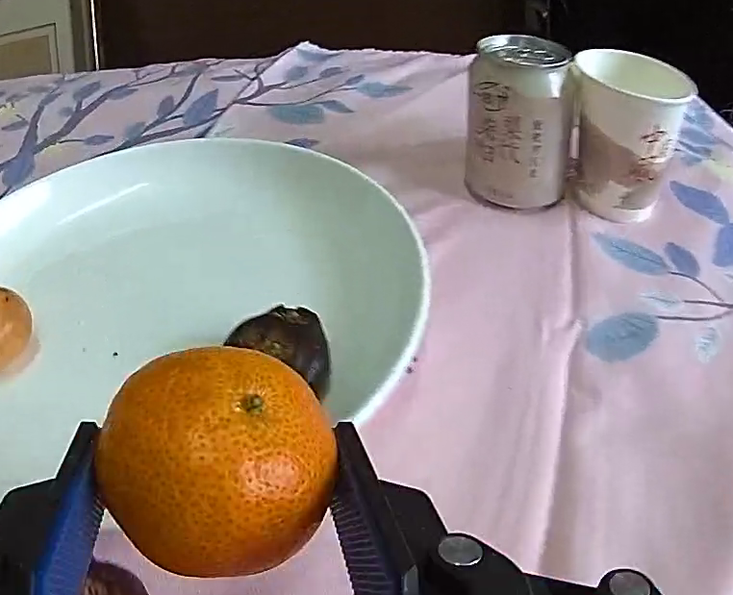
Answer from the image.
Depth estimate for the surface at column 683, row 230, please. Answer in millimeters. 312 mm
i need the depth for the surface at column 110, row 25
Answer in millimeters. 1026 mm
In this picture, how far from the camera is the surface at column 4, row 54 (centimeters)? 101.0 cm
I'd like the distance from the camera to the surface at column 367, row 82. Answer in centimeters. 47.1 cm
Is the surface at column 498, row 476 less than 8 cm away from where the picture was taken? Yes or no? no
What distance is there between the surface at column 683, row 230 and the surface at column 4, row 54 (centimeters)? 126.4 cm
